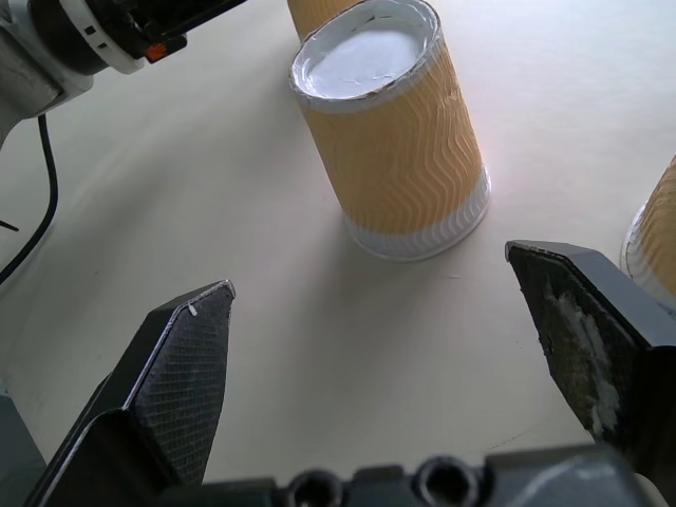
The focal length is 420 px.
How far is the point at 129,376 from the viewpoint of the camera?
63 mm

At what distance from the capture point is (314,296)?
189 millimetres

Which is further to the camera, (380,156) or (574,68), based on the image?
(574,68)

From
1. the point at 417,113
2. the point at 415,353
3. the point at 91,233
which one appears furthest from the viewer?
the point at 91,233

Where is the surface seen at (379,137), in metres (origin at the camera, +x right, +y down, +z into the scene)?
(0.016, -0.040, 0.143)

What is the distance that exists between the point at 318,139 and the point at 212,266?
3.74 inches

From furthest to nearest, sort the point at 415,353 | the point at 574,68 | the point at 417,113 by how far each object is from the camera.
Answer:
the point at 574,68
the point at 415,353
the point at 417,113

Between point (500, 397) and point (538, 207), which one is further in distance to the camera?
point (538, 207)

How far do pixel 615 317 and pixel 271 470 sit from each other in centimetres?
13.3

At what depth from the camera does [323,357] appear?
173 millimetres

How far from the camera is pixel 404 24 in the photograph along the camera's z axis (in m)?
0.143

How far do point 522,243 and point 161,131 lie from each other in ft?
0.893

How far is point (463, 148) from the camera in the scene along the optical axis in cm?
16.1

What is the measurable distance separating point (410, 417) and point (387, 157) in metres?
0.095

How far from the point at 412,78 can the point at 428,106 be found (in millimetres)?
13

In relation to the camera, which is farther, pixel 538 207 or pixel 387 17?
pixel 538 207

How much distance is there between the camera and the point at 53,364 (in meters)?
0.213

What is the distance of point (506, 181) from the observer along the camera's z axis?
19.2cm

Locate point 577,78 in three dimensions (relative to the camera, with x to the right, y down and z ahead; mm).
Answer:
(126, -91, 212)

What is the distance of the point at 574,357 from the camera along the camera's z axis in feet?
0.243

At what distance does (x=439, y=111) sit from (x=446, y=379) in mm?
97

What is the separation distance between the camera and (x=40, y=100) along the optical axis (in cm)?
24.1

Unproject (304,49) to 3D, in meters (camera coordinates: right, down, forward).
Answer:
(-0.010, -0.075, 0.150)
